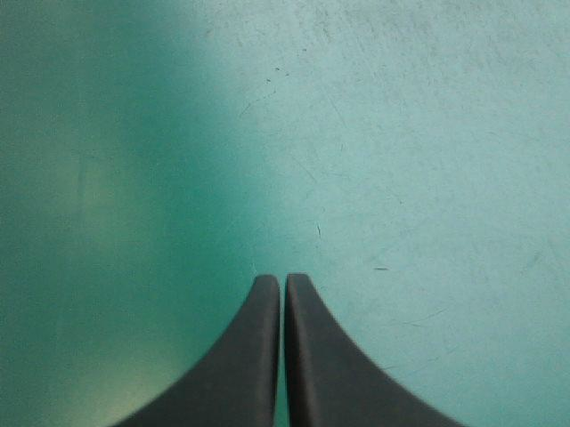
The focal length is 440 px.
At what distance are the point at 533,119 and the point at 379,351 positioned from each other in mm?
204

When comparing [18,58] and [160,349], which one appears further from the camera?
[18,58]

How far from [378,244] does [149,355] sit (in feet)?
0.574

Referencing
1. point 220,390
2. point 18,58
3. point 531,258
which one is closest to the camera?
point 220,390

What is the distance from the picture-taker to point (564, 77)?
33.9 centimetres

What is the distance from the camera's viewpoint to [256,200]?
1.094ft

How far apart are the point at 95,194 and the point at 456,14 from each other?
0.332 meters

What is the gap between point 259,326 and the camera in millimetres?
88

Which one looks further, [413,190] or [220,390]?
[413,190]

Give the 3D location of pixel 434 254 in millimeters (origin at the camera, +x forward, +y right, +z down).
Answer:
(302, 104, 43)

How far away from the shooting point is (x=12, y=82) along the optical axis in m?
0.407

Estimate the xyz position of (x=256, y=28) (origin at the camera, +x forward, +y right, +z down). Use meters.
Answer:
(0.395, -0.023, -0.147)

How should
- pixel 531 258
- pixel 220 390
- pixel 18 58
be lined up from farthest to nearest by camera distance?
pixel 18 58 > pixel 531 258 > pixel 220 390

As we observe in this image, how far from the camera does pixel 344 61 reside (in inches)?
14.55

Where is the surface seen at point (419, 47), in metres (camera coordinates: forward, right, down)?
(0.365, 0.114, -0.119)

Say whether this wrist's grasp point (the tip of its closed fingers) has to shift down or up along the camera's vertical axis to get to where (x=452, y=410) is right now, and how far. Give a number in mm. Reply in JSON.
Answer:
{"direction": "down", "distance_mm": 101}

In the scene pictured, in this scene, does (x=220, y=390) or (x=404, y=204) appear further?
(x=404, y=204)

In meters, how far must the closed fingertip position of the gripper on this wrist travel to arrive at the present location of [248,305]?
0.025

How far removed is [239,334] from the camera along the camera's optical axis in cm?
8.5

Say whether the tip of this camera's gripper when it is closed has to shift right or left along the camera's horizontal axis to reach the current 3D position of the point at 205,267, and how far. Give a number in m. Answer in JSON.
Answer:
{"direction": "left", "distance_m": 0.057}

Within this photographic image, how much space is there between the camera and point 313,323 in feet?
0.294

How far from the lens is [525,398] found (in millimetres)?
265

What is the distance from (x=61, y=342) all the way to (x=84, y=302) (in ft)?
0.098

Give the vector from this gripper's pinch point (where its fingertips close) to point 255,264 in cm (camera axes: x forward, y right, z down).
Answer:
(19.5, -2.0, 2.1)

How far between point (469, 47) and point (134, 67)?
0.937ft

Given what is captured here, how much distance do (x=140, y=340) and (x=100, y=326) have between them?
0.032m

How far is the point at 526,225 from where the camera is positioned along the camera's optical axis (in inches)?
11.88
